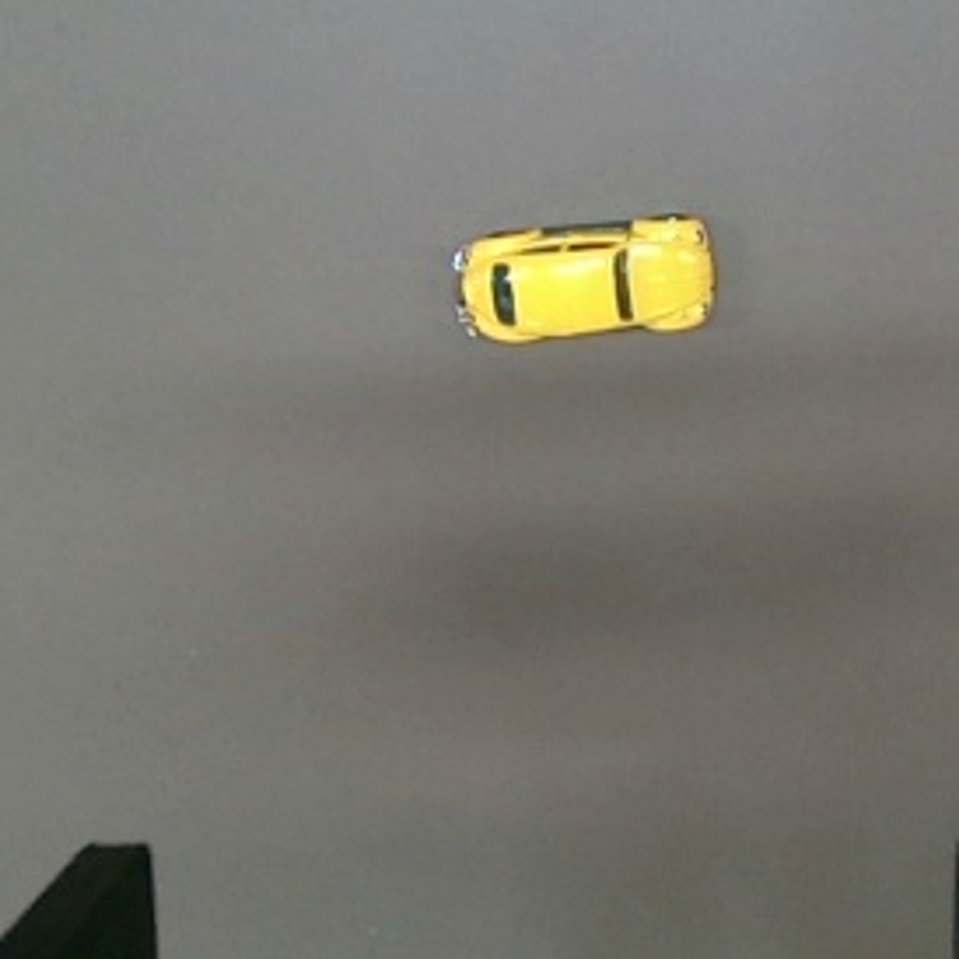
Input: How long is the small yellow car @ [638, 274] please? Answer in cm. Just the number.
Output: 10.6
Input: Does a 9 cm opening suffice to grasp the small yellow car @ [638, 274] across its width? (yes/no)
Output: Yes
